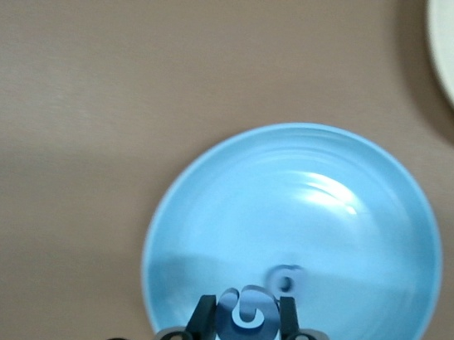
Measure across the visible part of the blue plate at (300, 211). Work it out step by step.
Actual size ≈ 18.9 cm
Opposite edges: (154, 217), (440, 252)
Size in the image = √((440 - 154)² + (252 - 217)²) = 288 px
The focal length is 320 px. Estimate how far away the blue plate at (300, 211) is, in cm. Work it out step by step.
Depth = focal length · actual size / size in the image = 320 · 18.9 / 288 = 21.0 cm
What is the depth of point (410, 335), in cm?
22.1
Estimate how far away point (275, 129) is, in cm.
19.9
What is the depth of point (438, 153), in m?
0.237
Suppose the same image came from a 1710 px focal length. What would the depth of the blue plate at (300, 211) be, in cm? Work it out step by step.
Depth = focal length · actual size / size in the image = 1710 · 18.9 / 288 = 112.2 cm
